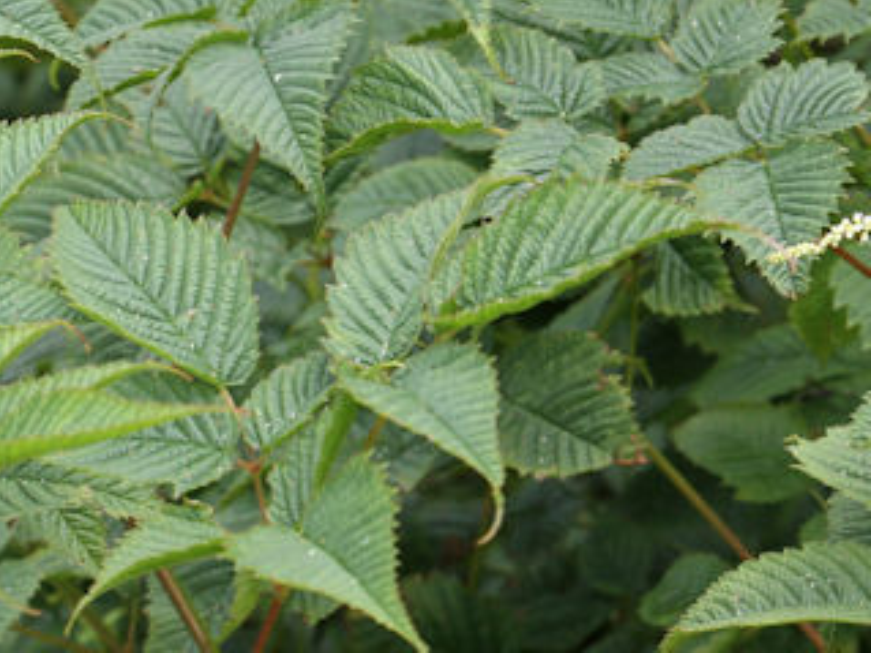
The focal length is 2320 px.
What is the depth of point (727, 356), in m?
0.944
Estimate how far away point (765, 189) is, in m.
0.719
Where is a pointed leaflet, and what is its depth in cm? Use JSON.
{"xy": [47, 419], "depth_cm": 59.8}
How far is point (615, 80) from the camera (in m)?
0.792
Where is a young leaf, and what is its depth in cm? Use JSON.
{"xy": [558, 244], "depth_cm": 65.1}
